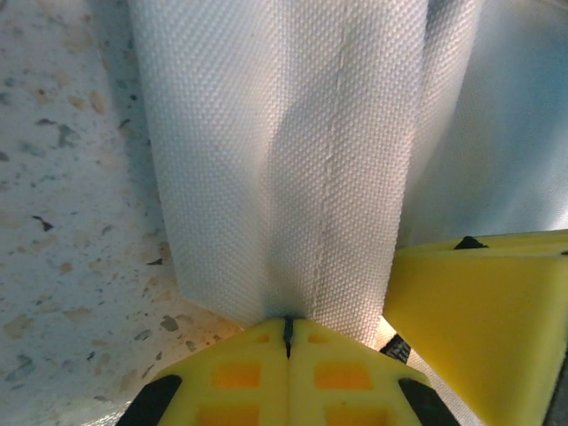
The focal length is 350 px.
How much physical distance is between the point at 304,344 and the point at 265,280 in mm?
17

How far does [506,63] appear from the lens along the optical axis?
10.0cm

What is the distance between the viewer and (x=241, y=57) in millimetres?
60

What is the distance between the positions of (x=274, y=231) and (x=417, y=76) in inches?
1.73

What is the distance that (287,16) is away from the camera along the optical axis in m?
0.062

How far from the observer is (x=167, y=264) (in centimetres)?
7.3

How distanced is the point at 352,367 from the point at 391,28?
65 mm

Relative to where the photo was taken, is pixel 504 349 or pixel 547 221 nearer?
pixel 504 349

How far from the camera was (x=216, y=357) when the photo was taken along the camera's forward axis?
0.232ft

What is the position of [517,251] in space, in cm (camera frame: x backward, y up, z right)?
(-6.7, -0.8, 4.6)

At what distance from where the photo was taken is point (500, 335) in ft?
0.203

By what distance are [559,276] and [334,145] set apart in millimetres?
44

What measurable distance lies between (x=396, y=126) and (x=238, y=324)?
0.058 metres

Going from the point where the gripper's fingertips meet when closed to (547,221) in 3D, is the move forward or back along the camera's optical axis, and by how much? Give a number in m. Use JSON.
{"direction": "forward", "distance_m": 0.040}

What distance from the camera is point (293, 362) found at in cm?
6.8

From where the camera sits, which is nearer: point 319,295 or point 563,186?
point 319,295

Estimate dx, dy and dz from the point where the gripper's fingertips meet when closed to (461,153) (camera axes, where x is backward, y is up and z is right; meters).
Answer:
(-0.013, 0.053, 0.054)

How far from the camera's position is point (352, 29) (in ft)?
0.207

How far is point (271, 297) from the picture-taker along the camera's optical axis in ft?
0.277

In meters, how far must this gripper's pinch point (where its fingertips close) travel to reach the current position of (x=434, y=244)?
0.048

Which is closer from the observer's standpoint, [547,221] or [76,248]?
[76,248]

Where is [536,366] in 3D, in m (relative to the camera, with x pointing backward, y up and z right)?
(-0.056, -0.026, 0.042)

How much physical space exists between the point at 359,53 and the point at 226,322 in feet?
0.226

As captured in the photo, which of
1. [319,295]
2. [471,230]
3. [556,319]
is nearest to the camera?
[556,319]

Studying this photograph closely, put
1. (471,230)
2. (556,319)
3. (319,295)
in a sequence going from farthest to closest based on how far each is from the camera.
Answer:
(471,230), (319,295), (556,319)

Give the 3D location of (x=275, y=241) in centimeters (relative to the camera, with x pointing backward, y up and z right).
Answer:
(-8.0, -0.7, -0.2)

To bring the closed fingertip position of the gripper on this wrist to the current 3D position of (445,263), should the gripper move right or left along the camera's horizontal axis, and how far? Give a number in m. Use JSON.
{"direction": "right", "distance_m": 0.034}
